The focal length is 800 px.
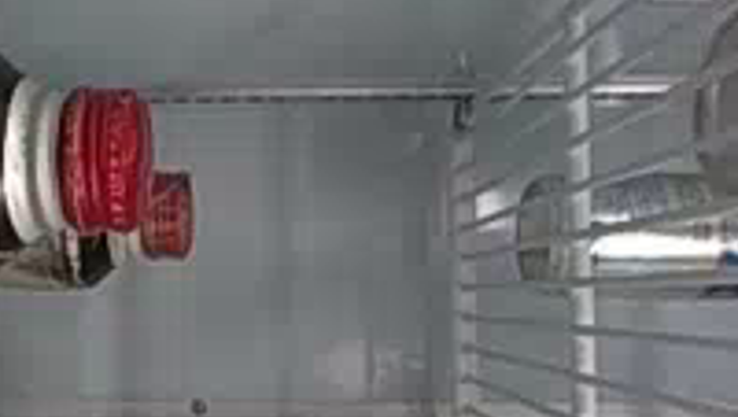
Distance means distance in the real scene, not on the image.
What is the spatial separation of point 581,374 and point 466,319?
15.7 cm

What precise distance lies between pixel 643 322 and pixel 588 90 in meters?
0.248

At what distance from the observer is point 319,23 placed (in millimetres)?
356

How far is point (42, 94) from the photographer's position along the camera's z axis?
0.198 metres

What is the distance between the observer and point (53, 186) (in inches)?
7.50

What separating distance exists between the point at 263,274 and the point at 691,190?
0.236 metres

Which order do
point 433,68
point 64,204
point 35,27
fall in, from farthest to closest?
1. point 433,68
2. point 35,27
3. point 64,204

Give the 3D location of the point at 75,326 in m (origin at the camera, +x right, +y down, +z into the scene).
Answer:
(-0.177, 0.071, 0.459)

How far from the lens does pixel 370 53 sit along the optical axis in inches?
15.76

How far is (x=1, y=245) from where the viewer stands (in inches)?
7.44

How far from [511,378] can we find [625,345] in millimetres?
75

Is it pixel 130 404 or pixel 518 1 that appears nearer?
pixel 518 1

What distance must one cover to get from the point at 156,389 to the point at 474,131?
23.7 centimetres

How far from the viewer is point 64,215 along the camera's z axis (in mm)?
197

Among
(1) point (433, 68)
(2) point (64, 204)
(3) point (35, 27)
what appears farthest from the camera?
(1) point (433, 68)

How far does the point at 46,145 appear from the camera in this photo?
189 mm

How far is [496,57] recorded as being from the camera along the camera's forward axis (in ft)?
1.377

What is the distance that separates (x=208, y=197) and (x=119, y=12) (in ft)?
0.558

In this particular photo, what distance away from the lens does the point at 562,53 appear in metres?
0.320

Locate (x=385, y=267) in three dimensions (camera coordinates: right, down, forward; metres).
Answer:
(0.008, 0.036, 0.490)

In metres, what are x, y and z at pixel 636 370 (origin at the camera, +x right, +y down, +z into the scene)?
(0.155, 0.097, 0.506)

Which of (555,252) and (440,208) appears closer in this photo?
(555,252)

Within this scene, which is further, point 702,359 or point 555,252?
point 702,359
